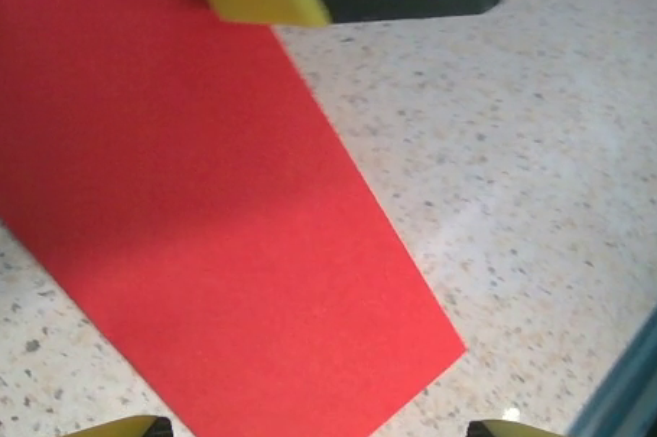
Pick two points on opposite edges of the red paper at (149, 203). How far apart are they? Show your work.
Physical size ≈ 11.1 cm
Endpoints: (59, 282), (297, 76)
Apparent size = √((297 − 59)² + (282 − 76)²) = 315 px
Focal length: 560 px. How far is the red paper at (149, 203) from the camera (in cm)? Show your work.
Depth = focal length × physical size / apparent size = 560 × 11.1 / 315 = 19.7 cm
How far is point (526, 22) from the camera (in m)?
0.283
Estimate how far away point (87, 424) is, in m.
0.169
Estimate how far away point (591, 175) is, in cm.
30.6
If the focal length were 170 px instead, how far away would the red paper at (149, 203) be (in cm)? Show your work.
Depth = focal length × physical size / apparent size = 170 × 11.1 / 315 = 6.0 cm
